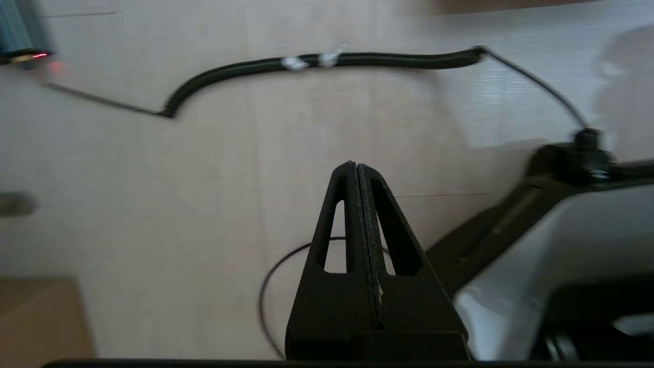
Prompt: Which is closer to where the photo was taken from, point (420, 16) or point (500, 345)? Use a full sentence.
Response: Weighing point (420, 16) against point (500, 345) for camera distance, the nearer is point (500, 345).

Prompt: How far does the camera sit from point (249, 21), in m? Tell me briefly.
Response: Point (249, 21) is at a depth of 0.512 metres.

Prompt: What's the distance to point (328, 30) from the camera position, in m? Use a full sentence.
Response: In this image, the depth of point (328, 30) is roughly 0.510 metres.

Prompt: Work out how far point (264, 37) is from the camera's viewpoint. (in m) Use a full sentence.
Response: The distance between the camera and point (264, 37) comes out to 0.518 metres.

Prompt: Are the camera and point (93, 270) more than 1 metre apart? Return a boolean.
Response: False

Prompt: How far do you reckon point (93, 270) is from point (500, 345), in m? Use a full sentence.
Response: The real-world distance between point (93, 270) and point (500, 345) is approximately 0.727 metres.

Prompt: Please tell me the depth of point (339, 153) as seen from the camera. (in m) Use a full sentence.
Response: Seen from the camera, point (339, 153) lies at a depth of 0.560 metres.

